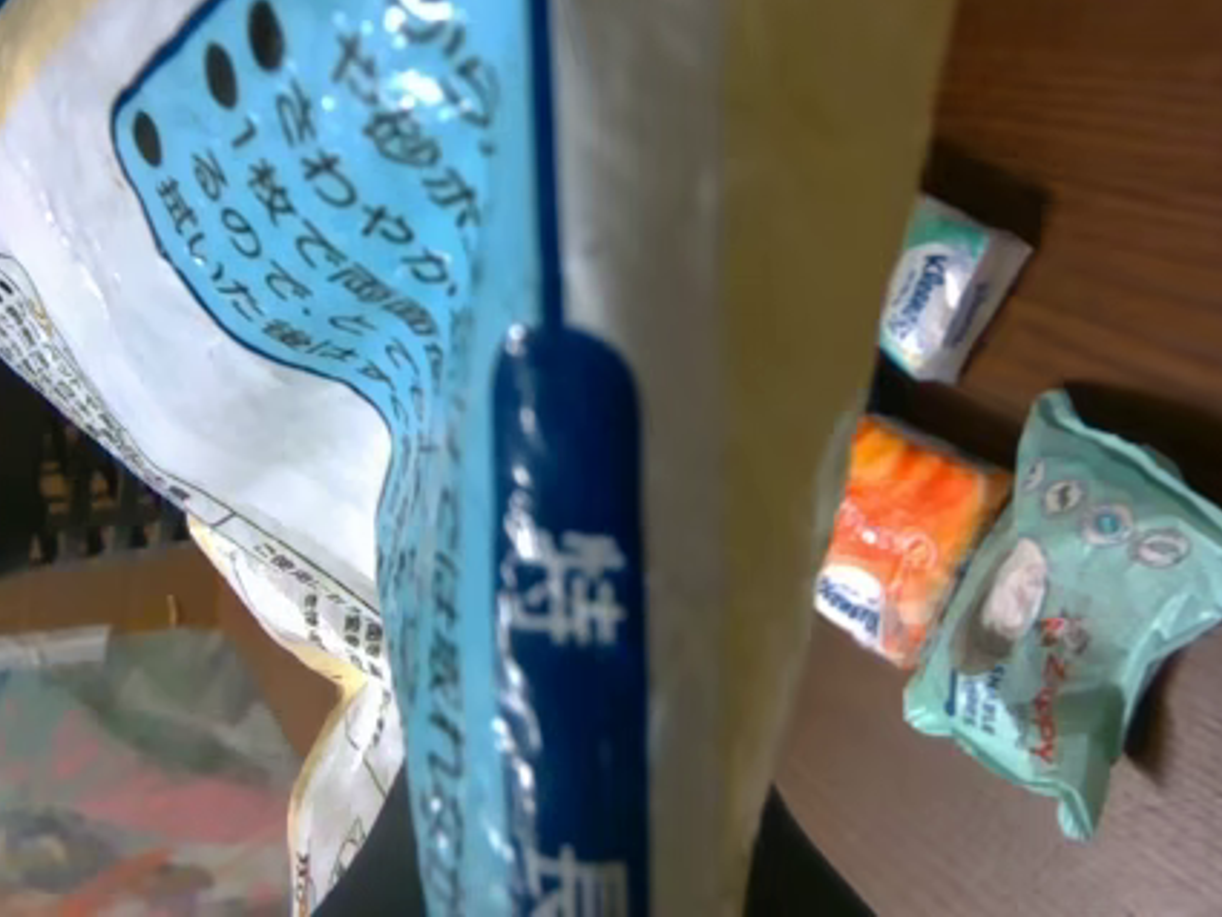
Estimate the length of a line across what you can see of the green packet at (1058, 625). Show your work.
True size ≈ 10.1 cm
Opposite edges: (972, 752), (1168, 465)
Apparent size = √((1168 − 972)² + (752 − 465)²) = 348 px
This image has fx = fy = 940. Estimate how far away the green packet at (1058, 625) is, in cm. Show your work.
Distance = focal length × true size ÷ apparent size = 940 × 10.1 ÷ 348 = 27.3 cm
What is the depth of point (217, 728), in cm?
103.4
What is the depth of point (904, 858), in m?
0.336
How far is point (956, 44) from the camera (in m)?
0.330
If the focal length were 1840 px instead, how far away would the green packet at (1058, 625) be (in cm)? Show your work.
Distance = focal length × true size ÷ apparent size = 1840 × 10.1 ÷ 348 = 53.4 cm
